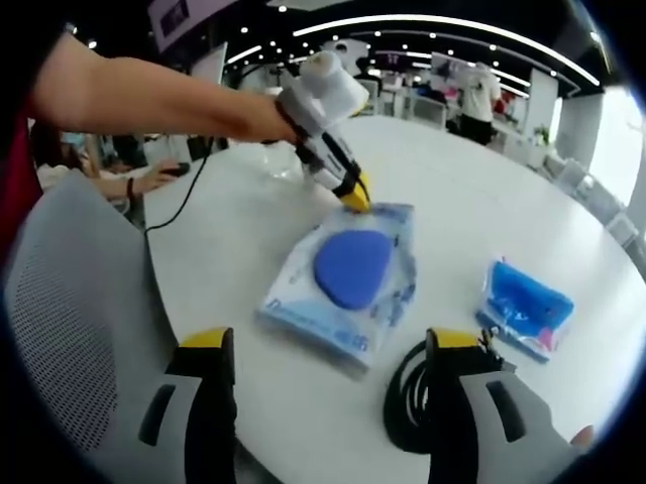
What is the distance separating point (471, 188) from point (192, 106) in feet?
1.696

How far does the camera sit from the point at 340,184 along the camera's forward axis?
24.3 cm

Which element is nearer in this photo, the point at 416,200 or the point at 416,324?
the point at 416,324

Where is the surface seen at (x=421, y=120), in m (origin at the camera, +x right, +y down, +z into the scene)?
(1.106, -1.382, 2.074)

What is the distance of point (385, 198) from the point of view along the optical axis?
1.133 ft

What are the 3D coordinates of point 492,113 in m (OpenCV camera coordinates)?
(1.884, -1.425, 1.585)

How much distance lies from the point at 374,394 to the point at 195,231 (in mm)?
313

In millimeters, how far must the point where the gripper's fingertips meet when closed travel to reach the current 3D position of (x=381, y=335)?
52

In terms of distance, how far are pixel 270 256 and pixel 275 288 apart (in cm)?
6.6

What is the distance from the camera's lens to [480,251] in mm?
246

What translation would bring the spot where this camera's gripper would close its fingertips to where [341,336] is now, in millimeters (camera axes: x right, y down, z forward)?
(0, 24, 32)

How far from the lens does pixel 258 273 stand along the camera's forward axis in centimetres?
22.5

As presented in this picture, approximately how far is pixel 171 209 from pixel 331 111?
0.356 metres

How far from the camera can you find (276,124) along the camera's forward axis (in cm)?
18.9

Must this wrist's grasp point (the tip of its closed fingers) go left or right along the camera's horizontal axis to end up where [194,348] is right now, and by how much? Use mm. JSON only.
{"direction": "left", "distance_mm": 77}

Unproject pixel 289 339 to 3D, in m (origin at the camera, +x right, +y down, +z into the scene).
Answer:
(-0.033, 0.088, 0.170)

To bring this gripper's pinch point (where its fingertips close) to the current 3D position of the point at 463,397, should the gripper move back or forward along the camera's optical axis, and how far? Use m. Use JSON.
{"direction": "back", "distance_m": 0.082}

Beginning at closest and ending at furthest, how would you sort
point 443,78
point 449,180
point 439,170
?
point 449,180 → point 439,170 → point 443,78

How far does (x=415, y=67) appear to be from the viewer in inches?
94.72

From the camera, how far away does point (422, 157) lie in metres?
0.515

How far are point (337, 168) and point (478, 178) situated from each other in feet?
1.433

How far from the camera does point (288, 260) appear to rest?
0.214m

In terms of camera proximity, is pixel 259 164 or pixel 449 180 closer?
pixel 449 180

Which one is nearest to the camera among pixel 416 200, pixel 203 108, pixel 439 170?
pixel 203 108

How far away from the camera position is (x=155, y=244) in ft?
0.854

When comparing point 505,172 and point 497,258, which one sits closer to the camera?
point 497,258

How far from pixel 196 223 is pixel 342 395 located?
1.029 ft
